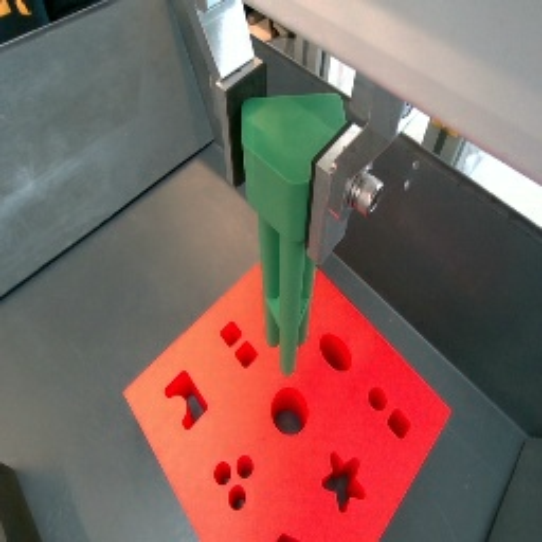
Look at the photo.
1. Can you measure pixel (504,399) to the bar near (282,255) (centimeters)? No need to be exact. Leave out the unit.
35
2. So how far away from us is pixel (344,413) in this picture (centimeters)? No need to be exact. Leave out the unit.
31
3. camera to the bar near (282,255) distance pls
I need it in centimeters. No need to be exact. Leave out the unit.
15
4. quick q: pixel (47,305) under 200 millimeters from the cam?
no
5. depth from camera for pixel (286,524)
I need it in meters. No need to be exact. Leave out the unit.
0.27
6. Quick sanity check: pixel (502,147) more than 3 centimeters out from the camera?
yes
